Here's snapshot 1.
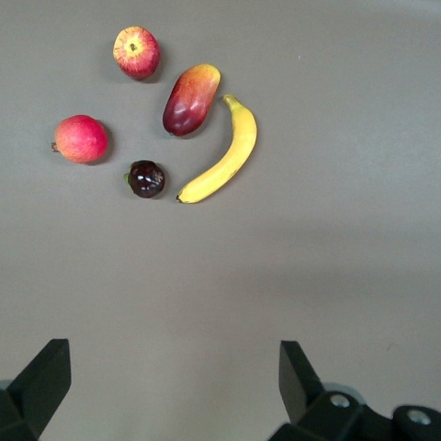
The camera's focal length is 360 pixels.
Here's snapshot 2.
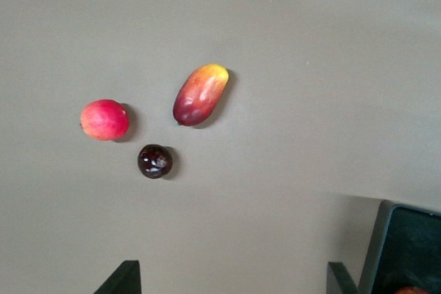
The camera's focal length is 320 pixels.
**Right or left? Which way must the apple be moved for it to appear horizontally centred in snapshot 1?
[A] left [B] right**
[B]

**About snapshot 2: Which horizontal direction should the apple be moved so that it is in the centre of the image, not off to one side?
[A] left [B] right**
[B]

